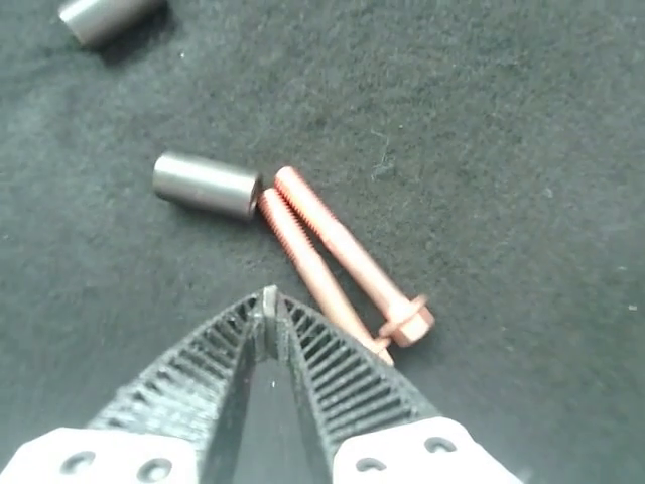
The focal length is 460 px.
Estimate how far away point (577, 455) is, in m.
0.17
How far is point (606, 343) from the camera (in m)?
0.17
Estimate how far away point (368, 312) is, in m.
0.17
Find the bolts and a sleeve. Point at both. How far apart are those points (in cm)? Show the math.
Bolts: pixel (348, 250), depth ≈ 15.8 cm
Sleeve: pixel (206, 186), depth ≈ 15.7 cm
Offset in the image plane ≈ 5.3 cm
Depth offset = 15.8 - 15.7 = 0.1 cm
Distance = √(offset in the image plane² + depth offset²) = √(5.3² + 0.1²) = 5.3 cm
